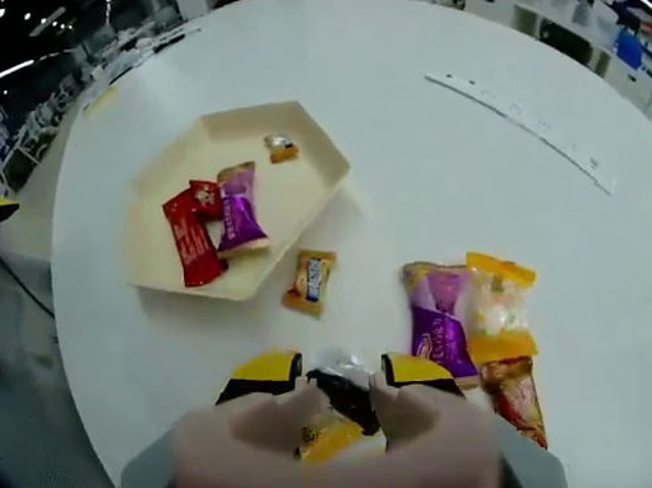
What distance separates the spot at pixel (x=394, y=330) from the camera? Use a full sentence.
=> The spot at pixel (x=394, y=330) has a depth from the camera of 15.6 cm.
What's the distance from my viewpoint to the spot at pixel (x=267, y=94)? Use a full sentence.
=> Relative to the camera, the spot at pixel (x=267, y=94) sits at a depth of 31.1 cm.
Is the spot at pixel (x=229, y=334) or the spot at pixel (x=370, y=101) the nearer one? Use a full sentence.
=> From the camera's viewpoint, the closer of the spot at pixel (x=229, y=334) and the spot at pixel (x=370, y=101) is the spot at pixel (x=229, y=334).
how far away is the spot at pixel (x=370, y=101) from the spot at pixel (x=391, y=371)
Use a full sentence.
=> A straight line from the spot at pixel (x=391, y=371) to the spot at pixel (x=370, y=101) would be 27.9 cm long.
